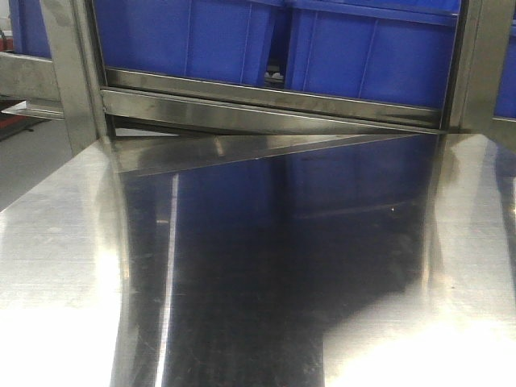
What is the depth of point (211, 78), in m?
0.709
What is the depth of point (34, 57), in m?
0.712
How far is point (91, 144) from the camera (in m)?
0.669
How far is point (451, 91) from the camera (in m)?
0.659
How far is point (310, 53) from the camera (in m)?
0.686
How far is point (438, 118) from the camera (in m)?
0.687
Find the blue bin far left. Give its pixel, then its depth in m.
(30, 34), 0.706 m
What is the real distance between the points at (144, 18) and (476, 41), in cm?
53.6
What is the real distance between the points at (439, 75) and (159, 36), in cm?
49.3
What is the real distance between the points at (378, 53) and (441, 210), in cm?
29.6
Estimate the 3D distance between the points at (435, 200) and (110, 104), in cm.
58.7
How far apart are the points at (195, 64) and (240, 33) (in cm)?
9.6
